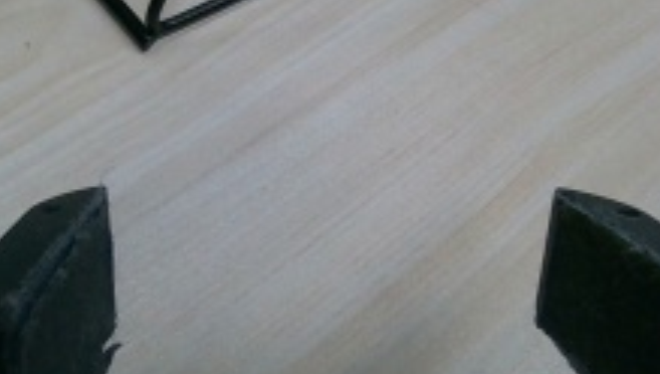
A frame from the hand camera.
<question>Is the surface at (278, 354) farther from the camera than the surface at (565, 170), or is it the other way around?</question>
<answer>The surface at (565, 170).</answer>
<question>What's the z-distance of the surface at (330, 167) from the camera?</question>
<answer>15.9 cm.</answer>
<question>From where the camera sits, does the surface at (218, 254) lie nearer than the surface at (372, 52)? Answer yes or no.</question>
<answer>Yes.</answer>
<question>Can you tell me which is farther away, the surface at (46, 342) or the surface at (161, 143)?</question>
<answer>The surface at (161, 143).</answer>
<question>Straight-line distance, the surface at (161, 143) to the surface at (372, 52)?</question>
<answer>6.4 cm.</answer>
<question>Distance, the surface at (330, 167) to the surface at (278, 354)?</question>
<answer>4.8 cm.</answer>
